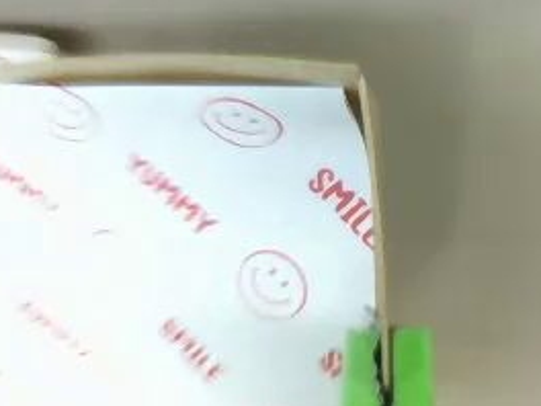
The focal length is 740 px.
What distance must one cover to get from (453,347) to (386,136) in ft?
0.306

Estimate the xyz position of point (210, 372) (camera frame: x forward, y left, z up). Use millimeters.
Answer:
(167, 14, -39)

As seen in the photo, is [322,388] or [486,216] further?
[486,216]

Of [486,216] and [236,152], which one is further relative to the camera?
[486,216]

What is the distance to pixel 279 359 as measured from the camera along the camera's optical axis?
0.161 m

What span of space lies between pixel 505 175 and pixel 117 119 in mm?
179

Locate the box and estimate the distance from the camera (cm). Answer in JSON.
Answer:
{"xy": [126, 277], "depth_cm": 16.8}

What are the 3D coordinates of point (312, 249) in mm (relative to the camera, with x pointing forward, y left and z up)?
(152, -8, -9)

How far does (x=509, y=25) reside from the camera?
0.275 m

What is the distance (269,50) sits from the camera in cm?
30.4

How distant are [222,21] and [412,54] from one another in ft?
0.268

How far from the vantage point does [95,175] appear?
163 millimetres

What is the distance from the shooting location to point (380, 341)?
5.48 inches

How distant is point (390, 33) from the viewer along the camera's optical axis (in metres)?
0.289

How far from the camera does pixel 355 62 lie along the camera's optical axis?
0.295 m

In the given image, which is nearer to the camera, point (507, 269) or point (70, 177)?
point (70, 177)

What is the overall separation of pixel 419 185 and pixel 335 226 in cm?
15.4

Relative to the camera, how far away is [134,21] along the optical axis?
31.9 centimetres
